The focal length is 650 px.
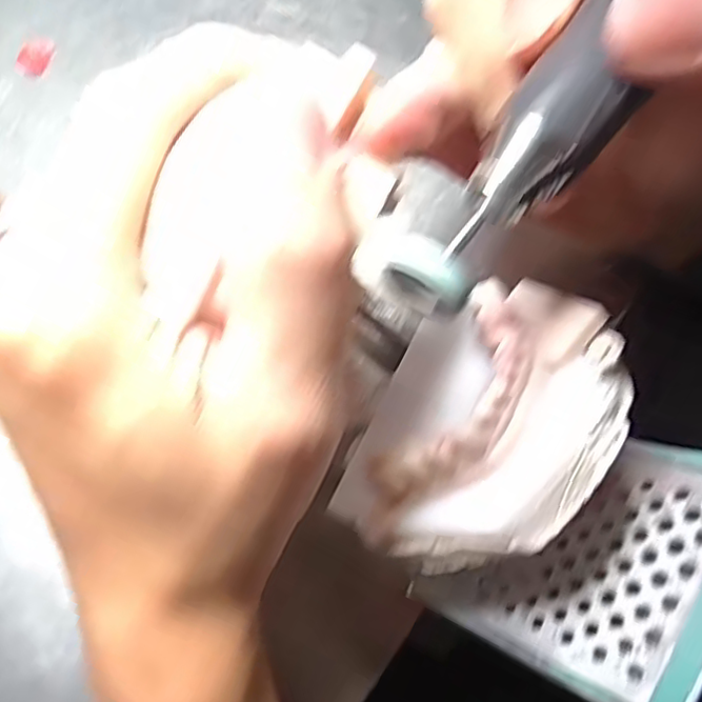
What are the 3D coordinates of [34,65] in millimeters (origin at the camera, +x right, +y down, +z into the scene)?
(-131, -115, 270)

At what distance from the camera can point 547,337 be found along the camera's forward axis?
159 millimetres

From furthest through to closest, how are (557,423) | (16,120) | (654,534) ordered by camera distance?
(16,120)
(654,534)
(557,423)

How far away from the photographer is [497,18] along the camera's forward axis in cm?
14.5

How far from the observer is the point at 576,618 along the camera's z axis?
180 millimetres

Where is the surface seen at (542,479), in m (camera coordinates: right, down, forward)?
(0.043, 0.030, 0.148)

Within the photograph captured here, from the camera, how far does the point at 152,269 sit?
11.5 centimetres

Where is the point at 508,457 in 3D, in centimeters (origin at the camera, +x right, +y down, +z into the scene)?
(3.6, 2.6, 15.1)

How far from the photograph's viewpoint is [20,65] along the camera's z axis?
10.65 inches

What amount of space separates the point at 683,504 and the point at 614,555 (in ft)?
0.075

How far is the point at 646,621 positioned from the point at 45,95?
282 mm

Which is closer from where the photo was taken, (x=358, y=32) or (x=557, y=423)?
(x=557, y=423)

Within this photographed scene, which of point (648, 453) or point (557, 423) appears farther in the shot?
point (648, 453)

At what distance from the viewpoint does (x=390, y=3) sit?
28.6 centimetres

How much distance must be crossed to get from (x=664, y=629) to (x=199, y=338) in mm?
138

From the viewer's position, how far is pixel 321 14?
28.4 centimetres

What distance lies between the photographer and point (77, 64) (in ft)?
0.887

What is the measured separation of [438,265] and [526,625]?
4.84 inches

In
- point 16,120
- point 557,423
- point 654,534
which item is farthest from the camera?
point 16,120

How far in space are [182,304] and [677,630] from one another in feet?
0.470

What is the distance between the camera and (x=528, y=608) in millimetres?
189

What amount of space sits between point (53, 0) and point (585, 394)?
27.3 cm

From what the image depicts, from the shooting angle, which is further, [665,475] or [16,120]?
[16,120]
